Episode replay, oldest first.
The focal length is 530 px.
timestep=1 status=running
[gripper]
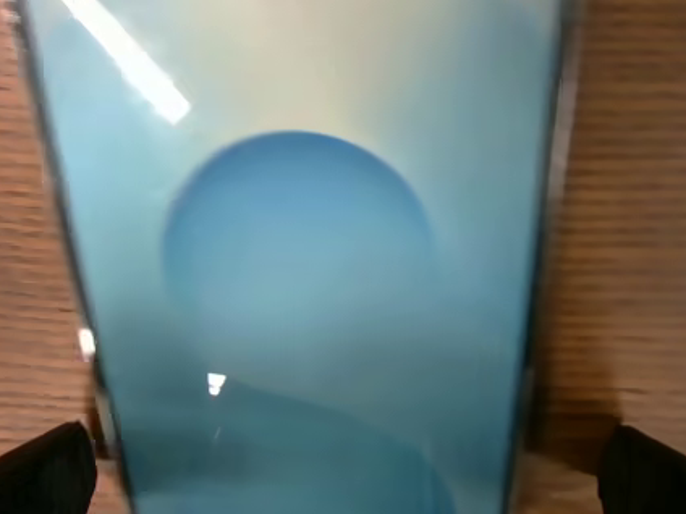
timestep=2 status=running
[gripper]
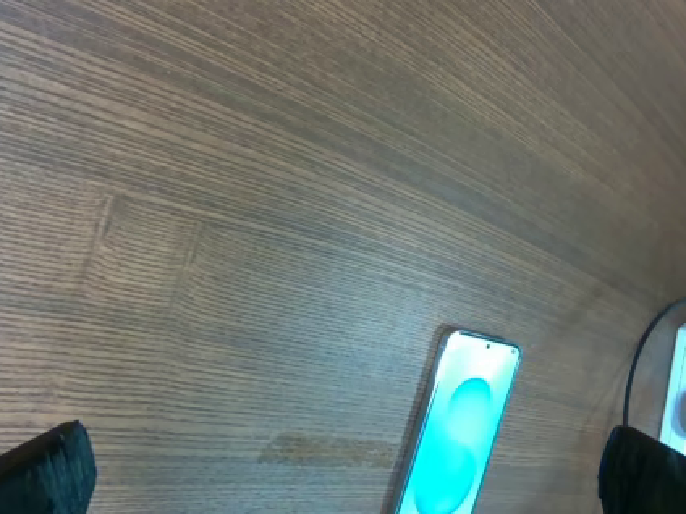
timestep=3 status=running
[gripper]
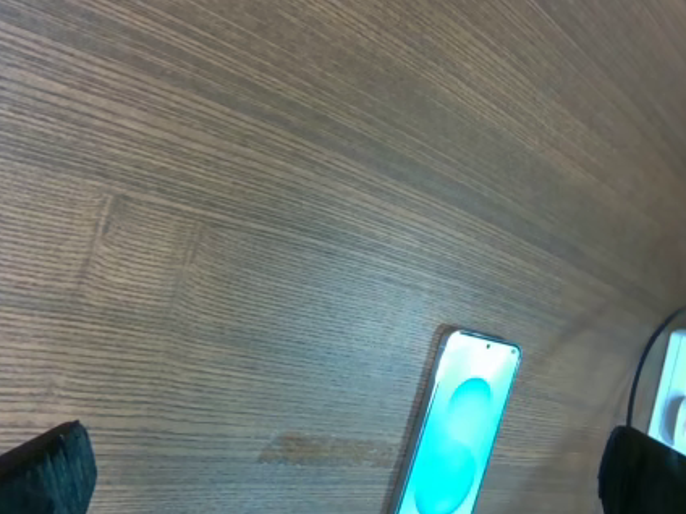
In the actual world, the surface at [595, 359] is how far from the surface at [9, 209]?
404 millimetres
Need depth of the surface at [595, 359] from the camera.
412 millimetres
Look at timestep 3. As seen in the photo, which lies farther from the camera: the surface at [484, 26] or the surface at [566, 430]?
the surface at [566, 430]
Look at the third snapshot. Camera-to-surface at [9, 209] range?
186 millimetres
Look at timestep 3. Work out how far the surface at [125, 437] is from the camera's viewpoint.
219 millimetres
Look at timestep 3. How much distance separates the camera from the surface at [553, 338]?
376 millimetres
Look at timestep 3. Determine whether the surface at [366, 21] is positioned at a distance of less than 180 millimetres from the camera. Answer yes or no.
no
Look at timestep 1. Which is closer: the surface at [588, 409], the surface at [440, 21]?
the surface at [440, 21]
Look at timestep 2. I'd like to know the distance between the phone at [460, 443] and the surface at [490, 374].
47 millimetres
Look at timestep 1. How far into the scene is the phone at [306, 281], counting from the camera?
85 millimetres
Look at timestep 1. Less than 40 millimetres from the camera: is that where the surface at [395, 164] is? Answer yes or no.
no
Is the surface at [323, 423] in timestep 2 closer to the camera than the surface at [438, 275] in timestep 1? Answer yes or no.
no
